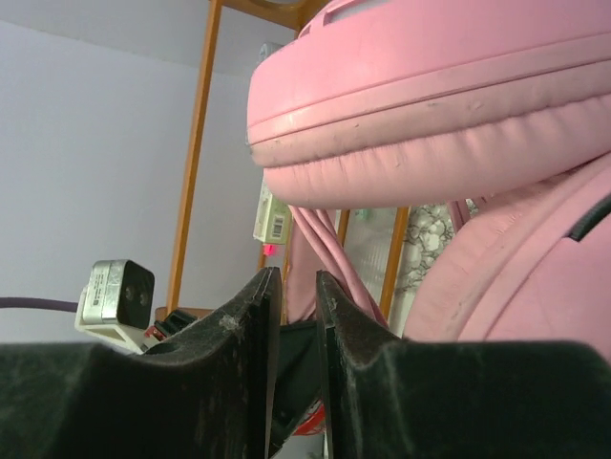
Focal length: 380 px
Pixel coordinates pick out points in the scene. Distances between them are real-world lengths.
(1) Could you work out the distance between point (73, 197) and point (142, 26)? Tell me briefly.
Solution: Straight line: 12.3 inches.
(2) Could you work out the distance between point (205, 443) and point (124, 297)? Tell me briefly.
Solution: Straight line: 7.3 inches.
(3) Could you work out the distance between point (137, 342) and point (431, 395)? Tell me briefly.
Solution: Straight line: 8.8 inches.
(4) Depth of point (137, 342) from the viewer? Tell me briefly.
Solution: 8.6 inches.
